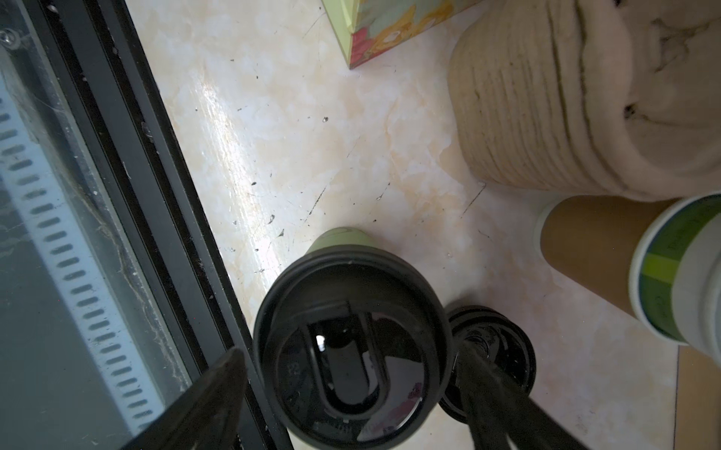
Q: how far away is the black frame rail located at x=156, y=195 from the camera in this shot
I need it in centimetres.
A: I'd say 20.7 centimetres.
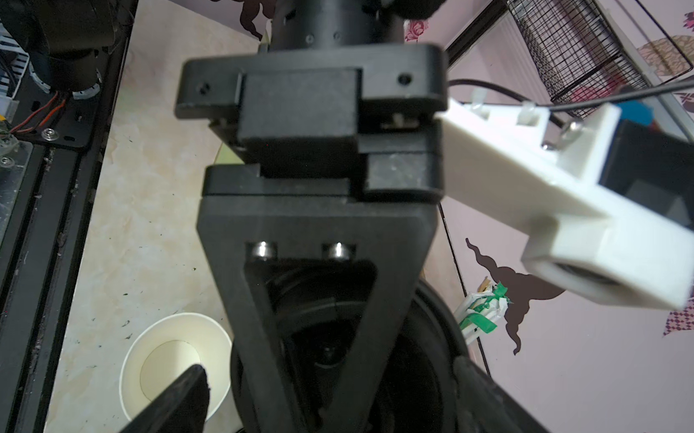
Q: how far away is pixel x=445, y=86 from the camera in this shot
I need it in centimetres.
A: I'd say 6.4 centimetres.
